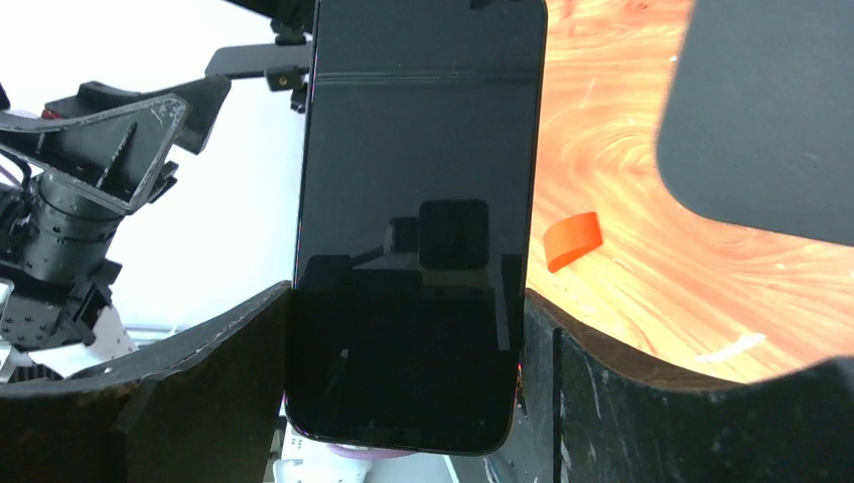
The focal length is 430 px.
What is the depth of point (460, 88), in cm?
13.0
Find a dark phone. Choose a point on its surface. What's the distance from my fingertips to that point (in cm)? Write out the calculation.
Where the fingertips would meet: pixel (405, 291), depth ≈ 14.9 cm
Dark phone: pixel (404, 341), depth ≈ 13.0 cm
Ahead = object depth - fingertip depth = 13.0 - 14.9 = -1.9 cm
Right of the fingertips ≈ 0.0 cm
Down from the fingertips ≈ 1.3 cm
Total distance = sqrt(ahead^2 + right^2 + down^2) = sqrt((-1.9)^2 + 0.0^2 + 1.3^2) = 2.3 cm
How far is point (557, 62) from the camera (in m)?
0.352
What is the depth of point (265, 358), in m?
0.116
